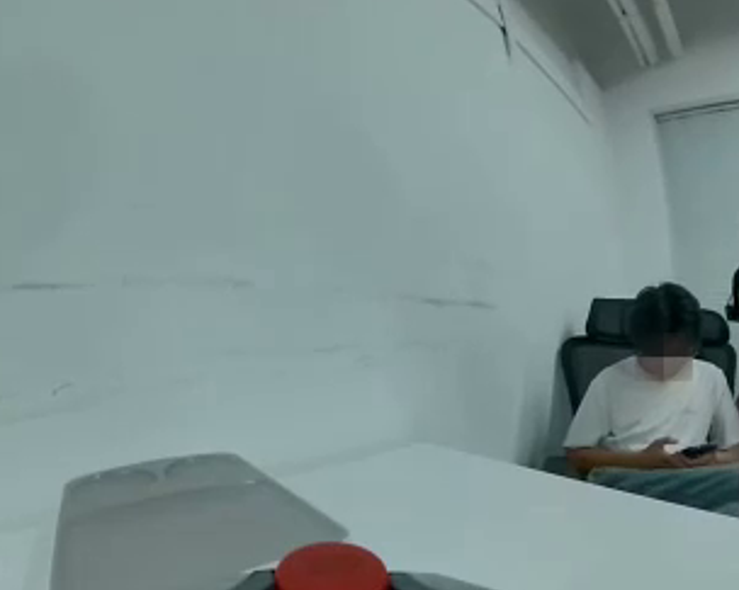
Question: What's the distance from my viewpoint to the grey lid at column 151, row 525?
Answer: 20.8 cm

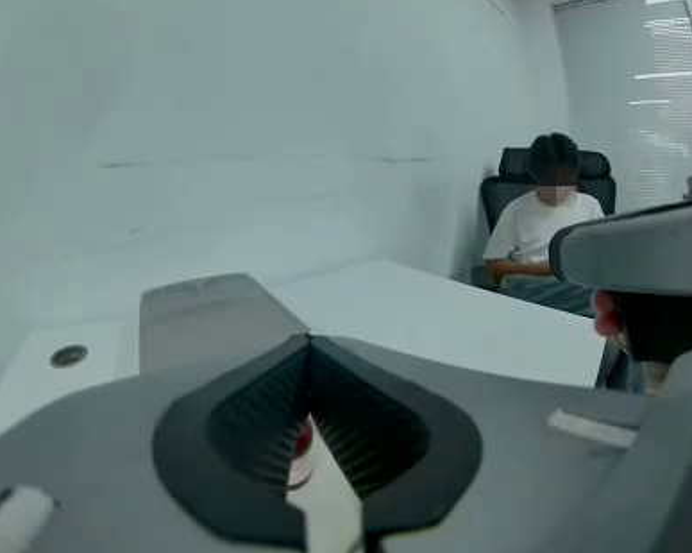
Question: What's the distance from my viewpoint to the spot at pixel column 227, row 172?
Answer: 50.7 cm

